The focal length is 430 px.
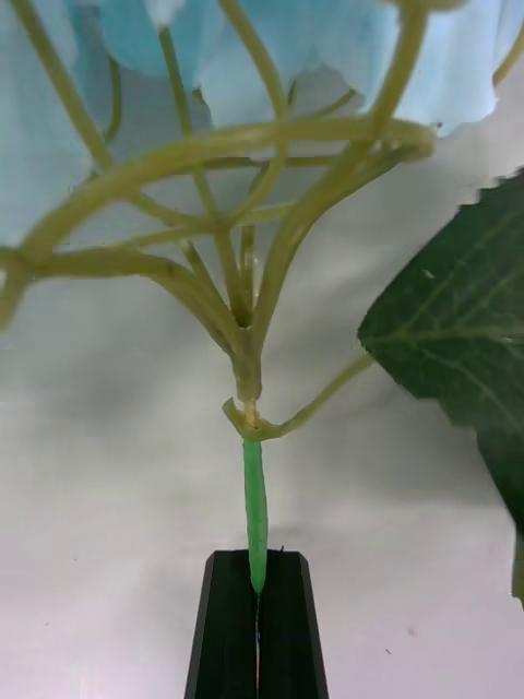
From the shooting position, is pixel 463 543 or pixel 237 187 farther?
pixel 463 543

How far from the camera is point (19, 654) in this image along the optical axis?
124mm

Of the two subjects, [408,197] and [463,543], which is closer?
[408,197]

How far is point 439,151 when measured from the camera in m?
0.099

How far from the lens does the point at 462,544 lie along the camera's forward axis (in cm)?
12.3

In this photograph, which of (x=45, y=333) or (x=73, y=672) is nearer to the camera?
(x=45, y=333)

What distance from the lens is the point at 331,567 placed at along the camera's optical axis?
4.83 inches

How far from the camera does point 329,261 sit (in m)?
0.104

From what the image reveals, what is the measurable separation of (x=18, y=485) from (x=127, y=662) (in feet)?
0.210

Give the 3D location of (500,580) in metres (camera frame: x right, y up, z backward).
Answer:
(0.072, -0.069, -0.127)

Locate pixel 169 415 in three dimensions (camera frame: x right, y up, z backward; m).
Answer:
(-0.023, -0.017, -0.110)

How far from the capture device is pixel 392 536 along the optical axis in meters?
0.122

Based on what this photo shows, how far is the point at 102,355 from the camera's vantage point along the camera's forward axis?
0.106 m

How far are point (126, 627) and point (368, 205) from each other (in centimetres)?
13.4

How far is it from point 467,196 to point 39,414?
11.8 centimetres

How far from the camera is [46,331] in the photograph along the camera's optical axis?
0.341 ft
